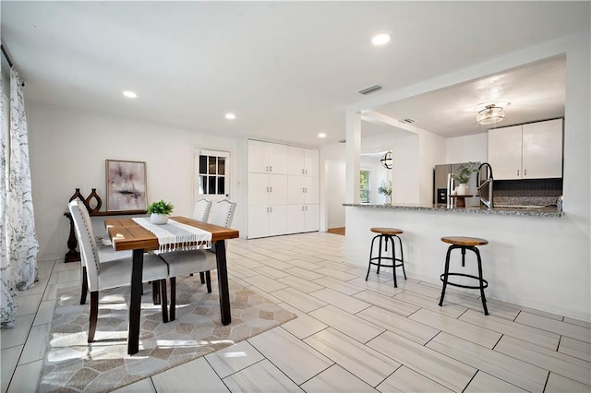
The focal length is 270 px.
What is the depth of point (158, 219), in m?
2.783
